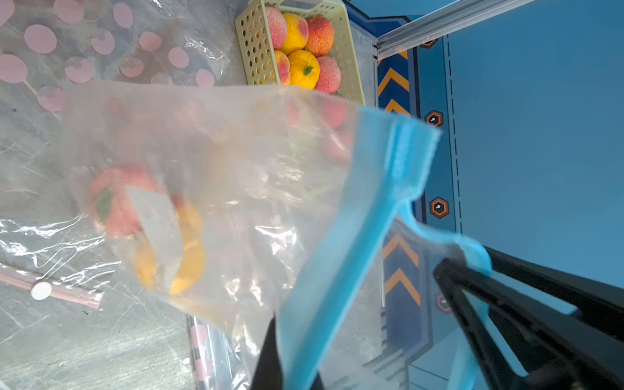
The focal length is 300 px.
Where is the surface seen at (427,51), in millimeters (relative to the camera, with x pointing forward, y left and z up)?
(758, -288, 344)

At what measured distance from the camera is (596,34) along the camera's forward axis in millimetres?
552

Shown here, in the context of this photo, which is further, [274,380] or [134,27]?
[134,27]

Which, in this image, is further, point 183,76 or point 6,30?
point 183,76

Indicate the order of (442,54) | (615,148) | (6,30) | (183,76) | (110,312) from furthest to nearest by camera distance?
(442,54) > (615,148) > (183,76) > (110,312) > (6,30)

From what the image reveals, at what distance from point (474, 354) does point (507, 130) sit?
596 millimetres

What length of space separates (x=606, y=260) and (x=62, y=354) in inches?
30.95

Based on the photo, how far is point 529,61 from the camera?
2.031 feet

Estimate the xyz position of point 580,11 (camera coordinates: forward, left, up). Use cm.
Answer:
(56.5, -49.1, 32.0)

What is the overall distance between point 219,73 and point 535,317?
433 millimetres

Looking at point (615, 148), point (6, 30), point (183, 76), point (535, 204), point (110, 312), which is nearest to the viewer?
point (6, 30)

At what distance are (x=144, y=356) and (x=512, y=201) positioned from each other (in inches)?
26.89

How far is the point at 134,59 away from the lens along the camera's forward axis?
34.1 centimetres

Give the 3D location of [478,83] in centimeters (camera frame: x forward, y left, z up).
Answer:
(68.0, -36.6, 23.6)

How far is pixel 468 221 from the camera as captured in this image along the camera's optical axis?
0.702 meters

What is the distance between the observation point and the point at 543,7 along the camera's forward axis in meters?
0.601

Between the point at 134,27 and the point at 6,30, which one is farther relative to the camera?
the point at 134,27

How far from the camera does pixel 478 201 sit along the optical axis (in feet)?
2.256

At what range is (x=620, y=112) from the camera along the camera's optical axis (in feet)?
1.770

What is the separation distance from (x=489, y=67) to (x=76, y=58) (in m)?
0.750

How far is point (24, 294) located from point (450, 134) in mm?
776

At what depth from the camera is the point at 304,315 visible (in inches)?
3.03

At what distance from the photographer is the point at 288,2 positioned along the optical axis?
46.1 centimetres
